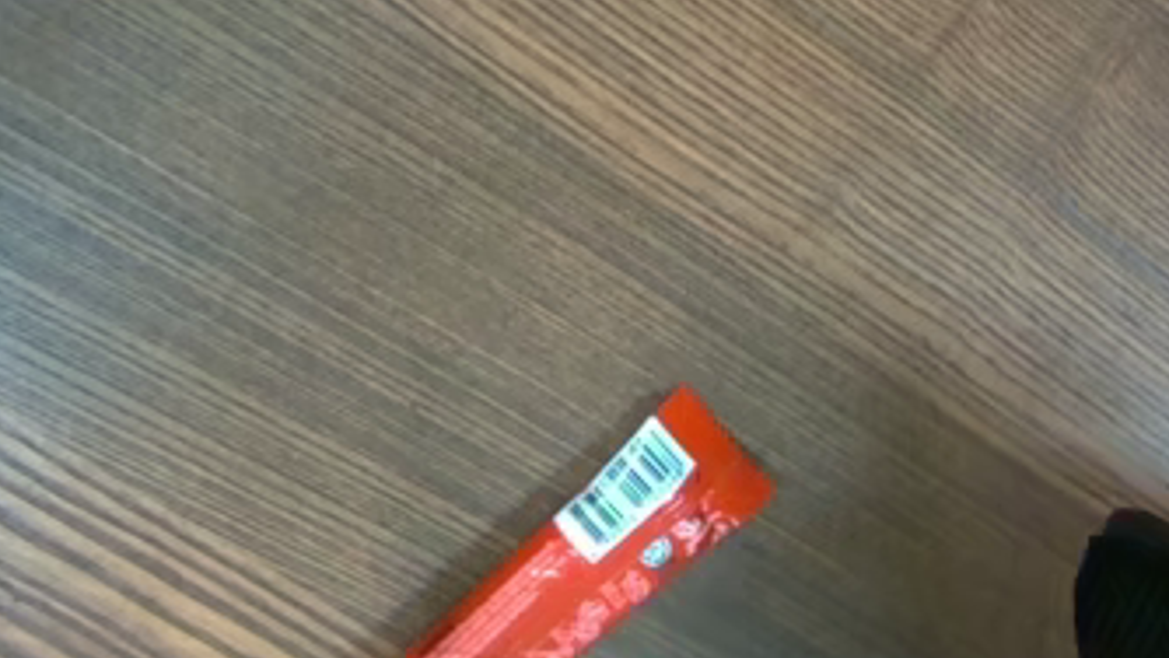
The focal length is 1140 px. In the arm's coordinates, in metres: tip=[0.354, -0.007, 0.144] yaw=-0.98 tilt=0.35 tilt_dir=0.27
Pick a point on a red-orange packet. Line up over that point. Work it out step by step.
Red-orange packet: pixel (677, 488)
Going straight down, the gripper lands at: (439, 238)
Error right in the image ~ 0.053 m
Error up in the image ~ -0.057 m
Image right, in the arm's axes = (cos(yaw), sin(yaw)) = (cos(-0.98), sin(-0.98)) = (0.557, -0.830)
Image up, in the arm's axes = (-sin(yaw), cos(yaw)) = (0.830, 0.557)
Move = error right * image right + error up * image up = 0.053 * (0.557, -0.830) + (-0.057) * (0.830, 0.557) = (-0.018, -0.076) m
Goal = tip + move = (0.354, -0.007) + (-0.018, -0.076) = (0.336, -0.083) m
Distance to move = sqrt((-0.018)**2 + (-0.076)**2) = 0.078 m
Lined up already (within 0.02 m)? 0.078 >= 0.02, so no
